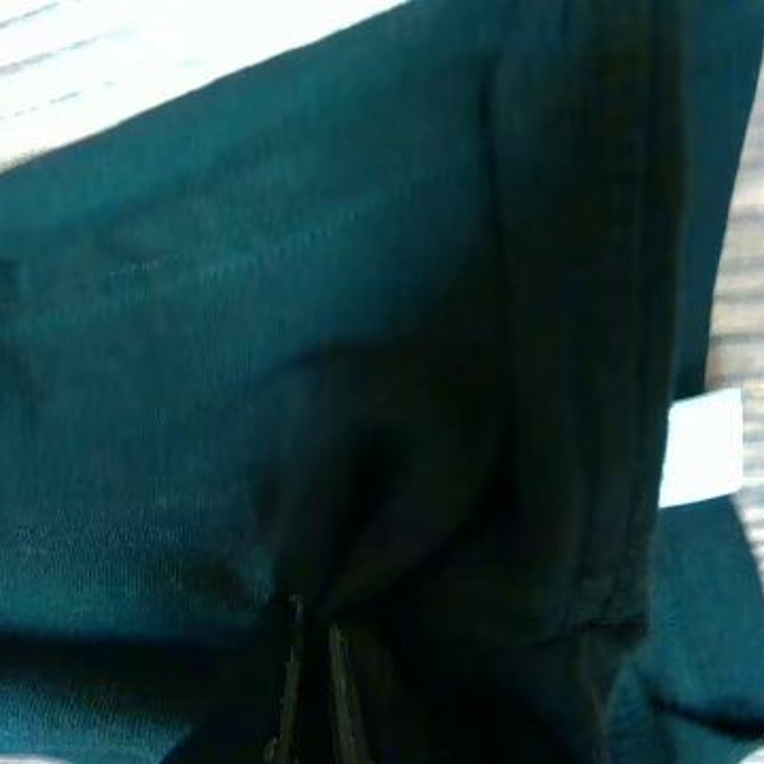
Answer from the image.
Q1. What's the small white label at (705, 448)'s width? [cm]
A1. 1.8 centimetres

